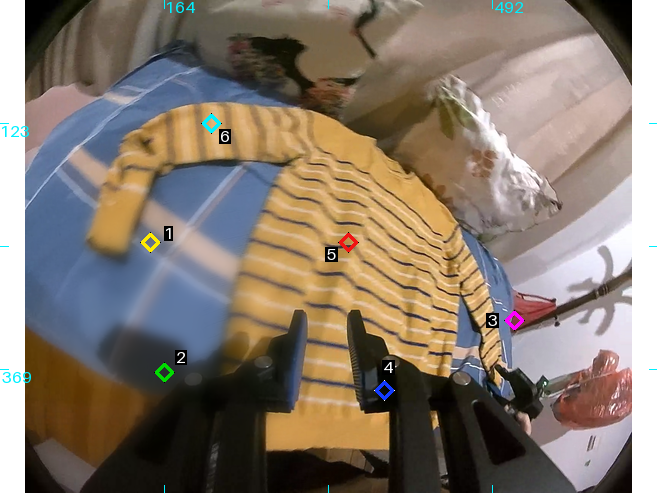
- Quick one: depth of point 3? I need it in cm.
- roughly 73.0 cm
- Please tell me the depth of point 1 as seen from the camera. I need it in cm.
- roughly 18.0 cm
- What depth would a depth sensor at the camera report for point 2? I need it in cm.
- roughly 14.6 cm
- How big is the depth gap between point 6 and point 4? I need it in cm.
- roughly 16.9 cm
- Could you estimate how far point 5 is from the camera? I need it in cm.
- roughly 29.2 cm
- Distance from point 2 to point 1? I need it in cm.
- roughly 12.3 cm
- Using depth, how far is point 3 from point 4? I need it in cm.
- roughly 105.3 cm
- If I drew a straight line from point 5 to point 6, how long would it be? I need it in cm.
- roughly 23.8 cm
